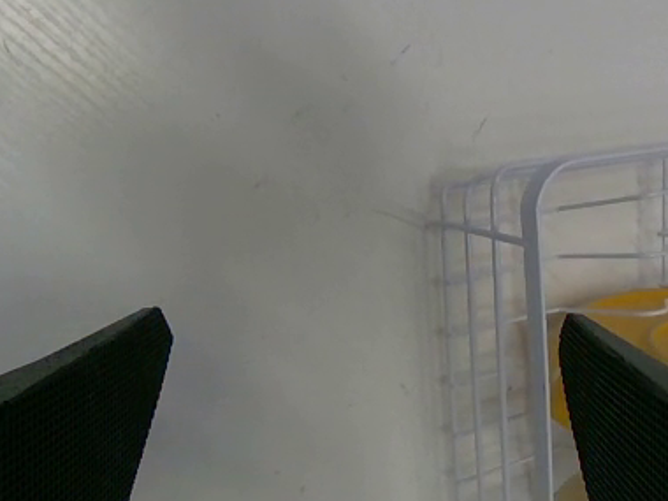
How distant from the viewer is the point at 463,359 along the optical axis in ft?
1.313

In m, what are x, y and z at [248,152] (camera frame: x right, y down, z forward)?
(-0.040, -0.046, 0.328)

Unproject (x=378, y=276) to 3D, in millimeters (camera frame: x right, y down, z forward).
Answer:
(24, 14, 367)

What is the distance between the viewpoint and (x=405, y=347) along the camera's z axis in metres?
0.381

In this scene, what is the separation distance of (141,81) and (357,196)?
118 mm

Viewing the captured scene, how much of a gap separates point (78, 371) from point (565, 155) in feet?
1.176

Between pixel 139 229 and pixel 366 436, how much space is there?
16.7 centimetres

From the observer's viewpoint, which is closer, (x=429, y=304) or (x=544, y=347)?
(x=544, y=347)

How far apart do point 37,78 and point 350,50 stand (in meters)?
0.142

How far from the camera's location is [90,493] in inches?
4.59

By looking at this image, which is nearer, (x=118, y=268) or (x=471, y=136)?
(x=118, y=268)

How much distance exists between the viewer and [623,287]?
449mm

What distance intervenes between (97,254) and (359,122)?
14.0 cm

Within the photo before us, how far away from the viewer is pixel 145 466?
32.9 centimetres

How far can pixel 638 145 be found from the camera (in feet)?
1.433

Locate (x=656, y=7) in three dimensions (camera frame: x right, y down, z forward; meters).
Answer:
(0.208, -0.157, 0.425)

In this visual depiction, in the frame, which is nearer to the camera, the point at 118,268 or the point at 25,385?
the point at 25,385

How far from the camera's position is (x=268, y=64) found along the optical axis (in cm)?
32.5

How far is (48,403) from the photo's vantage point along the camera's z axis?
0.335 ft

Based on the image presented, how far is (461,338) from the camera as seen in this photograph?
39.8cm

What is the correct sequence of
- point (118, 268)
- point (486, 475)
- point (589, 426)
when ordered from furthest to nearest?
point (486, 475), point (118, 268), point (589, 426)

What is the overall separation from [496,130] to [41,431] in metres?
0.330

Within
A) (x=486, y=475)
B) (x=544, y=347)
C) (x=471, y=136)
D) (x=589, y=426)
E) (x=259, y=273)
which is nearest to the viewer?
(x=589, y=426)
